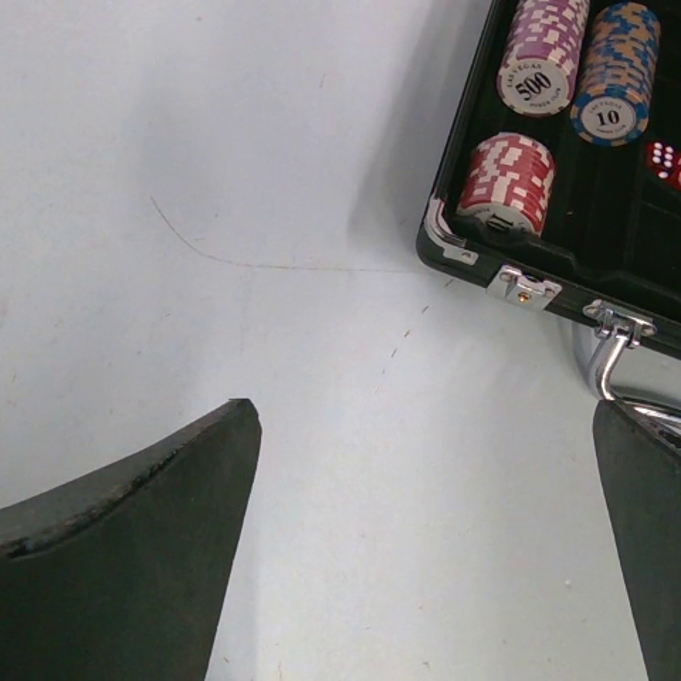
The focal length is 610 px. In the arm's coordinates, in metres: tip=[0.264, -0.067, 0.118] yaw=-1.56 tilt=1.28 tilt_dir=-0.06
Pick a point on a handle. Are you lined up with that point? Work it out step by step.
Handle: pixel (623, 327)
Where the gripper would land if lowered straight down: (356, 486)
Offset right in the image ≈ 0.112 m
Offset up in the image ≈ 0.069 m
Image right, in the arm's axes = (cos(yaw), sin(yaw)) = (cos(-1.56), sin(-1.56)) = (0.011, -1.000)
Image up, in the arm's axes = (-sin(yaw), cos(yaw)) = (1.000, 0.011)
Move = offset right × image right + offset up × image up = 0.112 × (0.011, -1.000) + 0.069 × (1.000, 0.011) = (0.070, -0.111) m
Target = tip + move = (0.264, -0.067) + (0.070, -0.111) = (0.334, -0.178) m
Length of the move = √(0.070² + (-0.111)²) = 0.131 m
Lined up (within 0.02 m)? 0.131 ≥ 0.02, so no
